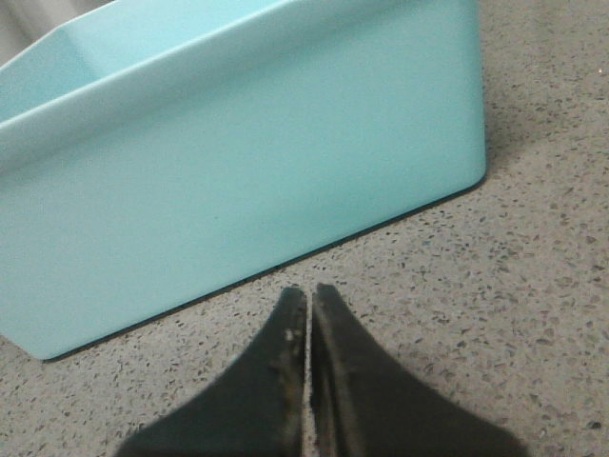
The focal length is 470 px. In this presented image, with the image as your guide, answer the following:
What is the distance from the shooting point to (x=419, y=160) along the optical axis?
0.187 meters

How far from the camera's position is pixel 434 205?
21.0 centimetres

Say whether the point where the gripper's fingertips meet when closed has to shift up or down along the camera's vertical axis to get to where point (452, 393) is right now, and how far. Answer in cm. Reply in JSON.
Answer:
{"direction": "down", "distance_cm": 2.2}

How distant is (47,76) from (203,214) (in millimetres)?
238

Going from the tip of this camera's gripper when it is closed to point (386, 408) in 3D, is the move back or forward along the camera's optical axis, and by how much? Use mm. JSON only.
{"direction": "back", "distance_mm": 53}

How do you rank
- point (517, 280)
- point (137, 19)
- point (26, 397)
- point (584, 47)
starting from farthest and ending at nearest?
point (137, 19)
point (584, 47)
point (26, 397)
point (517, 280)

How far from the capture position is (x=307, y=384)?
6.9 cm

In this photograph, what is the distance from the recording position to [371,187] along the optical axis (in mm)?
191

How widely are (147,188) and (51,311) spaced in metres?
0.074

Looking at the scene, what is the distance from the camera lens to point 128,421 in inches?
6.85

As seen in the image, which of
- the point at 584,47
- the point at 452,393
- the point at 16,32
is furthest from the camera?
the point at 16,32

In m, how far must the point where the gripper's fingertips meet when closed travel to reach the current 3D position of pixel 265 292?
0.087

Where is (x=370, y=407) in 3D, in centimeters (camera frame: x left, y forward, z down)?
(-0.9, 6.3, 2.6)

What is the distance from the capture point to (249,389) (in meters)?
0.066

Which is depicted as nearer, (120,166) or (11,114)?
(120,166)

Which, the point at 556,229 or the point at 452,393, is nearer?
the point at 452,393

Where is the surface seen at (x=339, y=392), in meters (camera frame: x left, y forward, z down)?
(-0.005, 0.071, 0.027)

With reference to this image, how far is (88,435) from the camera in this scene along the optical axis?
0.176 m

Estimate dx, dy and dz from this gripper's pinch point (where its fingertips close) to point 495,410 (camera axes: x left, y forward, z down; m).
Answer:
(-0.054, 0.018, 0.024)

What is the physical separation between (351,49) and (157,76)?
62mm

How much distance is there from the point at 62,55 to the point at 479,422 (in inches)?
16.10

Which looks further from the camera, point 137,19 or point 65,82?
point 137,19

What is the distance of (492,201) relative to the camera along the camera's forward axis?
20.0 centimetres

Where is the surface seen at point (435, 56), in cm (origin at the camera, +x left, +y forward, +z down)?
(-4.5, 16.1, -5.2)

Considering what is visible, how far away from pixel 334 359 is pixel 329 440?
13 millimetres

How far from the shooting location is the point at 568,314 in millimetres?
149
